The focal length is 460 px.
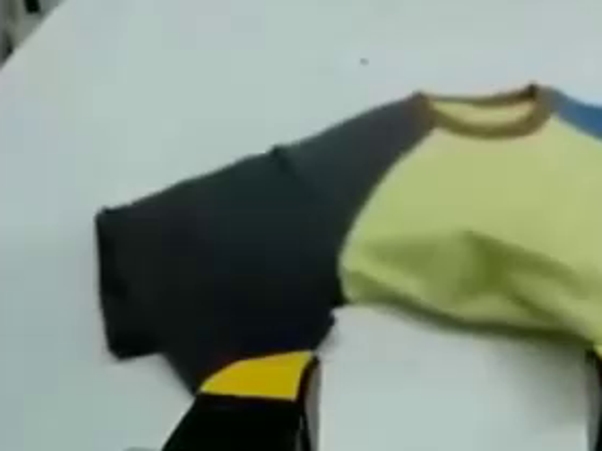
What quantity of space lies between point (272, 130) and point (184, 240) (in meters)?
0.13

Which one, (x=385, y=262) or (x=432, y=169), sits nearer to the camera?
(x=385, y=262)

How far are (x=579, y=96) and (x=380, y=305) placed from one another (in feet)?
1.10

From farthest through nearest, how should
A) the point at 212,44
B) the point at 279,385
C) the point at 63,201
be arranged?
the point at 212,44, the point at 63,201, the point at 279,385

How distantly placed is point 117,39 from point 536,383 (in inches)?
22.74

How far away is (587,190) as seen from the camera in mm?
302

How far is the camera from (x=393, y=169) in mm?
334

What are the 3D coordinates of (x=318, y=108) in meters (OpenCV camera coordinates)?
(0.014, -0.102, 0.400)

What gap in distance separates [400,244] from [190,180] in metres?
0.16

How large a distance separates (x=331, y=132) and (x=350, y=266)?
0.460 feet

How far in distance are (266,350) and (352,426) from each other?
59 millimetres

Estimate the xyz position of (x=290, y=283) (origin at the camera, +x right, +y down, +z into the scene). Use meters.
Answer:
(-0.007, 0.034, 0.269)

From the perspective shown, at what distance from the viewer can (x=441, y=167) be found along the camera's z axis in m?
0.33

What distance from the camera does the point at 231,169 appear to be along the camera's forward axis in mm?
346

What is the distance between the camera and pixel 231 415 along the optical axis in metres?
0.09

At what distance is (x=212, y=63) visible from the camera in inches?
18.46

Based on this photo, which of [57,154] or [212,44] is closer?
[57,154]

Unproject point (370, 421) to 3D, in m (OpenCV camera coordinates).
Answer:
(0.028, 0.099, 0.216)

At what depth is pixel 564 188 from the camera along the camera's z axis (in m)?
0.30

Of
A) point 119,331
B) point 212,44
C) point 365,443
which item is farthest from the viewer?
point 212,44

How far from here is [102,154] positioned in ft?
1.23

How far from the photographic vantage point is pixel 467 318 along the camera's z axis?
0.802 feet

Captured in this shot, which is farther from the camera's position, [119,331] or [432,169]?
[432,169]
